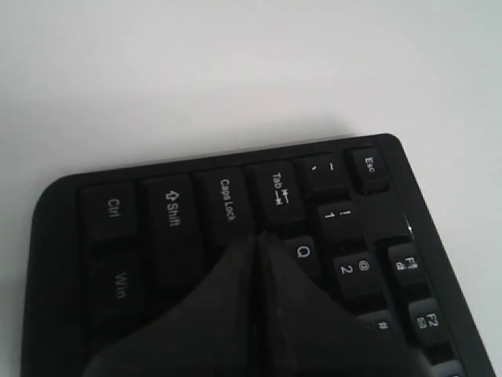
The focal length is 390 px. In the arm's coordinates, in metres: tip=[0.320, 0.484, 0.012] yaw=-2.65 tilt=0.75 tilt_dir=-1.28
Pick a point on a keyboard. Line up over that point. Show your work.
Keyboard: at (126, 239)
Going straight down, the gripper lands at: (241, 288)
Offset right in the image: about -0.041 m
Offset up in the image: about 0.013 m
Image right, in the arm's axes = (cos(yaw), sin(yaw)) = (cos(-2.65), sin(-2.65)) = (-0.882, -0.472)
Image up, in the arm's axes = (-sin(yaw), cos(yaw)) = (0.472, -0.882)
Move = offset right * image right + offset up * image up = -0.041 * (-0.882, -0.472) + 0.013 * (0.472, -0.882) = (0.042, 0.008) m
Goal = tip + move = (0.320, 0.484) + (0.042, 0.008) = (0.362, 0.492) m
Distance to move = sqrt(0.042^2 + 0.008^2) = 0.043 m
Already lined up (within 0.02 m)? 0.043 >= 0.02, so no
